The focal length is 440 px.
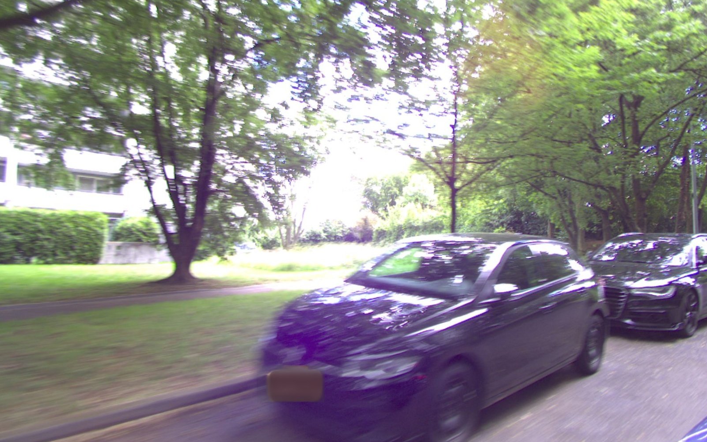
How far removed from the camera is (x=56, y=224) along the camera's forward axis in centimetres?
2026

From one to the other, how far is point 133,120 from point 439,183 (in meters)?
9.64

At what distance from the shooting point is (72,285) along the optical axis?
11711 mm

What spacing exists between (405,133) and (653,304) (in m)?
6.10

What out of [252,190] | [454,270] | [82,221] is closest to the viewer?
[454,270]

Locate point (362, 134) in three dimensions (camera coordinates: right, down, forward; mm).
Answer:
(235, -2385, 12543)

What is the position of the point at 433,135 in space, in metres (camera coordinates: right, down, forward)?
(2.10, -2.15, 11.61)

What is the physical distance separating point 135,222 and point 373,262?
2260 cm

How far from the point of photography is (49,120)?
14.3 m

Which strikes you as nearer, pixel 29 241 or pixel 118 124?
pixel 118 124

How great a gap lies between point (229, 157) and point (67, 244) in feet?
39.6

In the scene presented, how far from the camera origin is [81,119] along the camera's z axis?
42.4ft

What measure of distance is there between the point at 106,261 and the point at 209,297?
619 inches

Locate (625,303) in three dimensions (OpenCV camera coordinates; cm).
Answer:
(383, 112, 630)

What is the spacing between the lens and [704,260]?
698 cm

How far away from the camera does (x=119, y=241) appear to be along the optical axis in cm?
2252

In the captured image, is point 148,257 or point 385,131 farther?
point 148,257

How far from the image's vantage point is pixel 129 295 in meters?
10.4

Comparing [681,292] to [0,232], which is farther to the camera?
[0,232]

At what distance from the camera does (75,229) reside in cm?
2079

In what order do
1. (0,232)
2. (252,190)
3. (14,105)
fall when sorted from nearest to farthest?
(252,190)
(14,105)
(0,232)

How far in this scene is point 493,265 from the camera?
343cm

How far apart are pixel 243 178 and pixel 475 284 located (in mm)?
10292
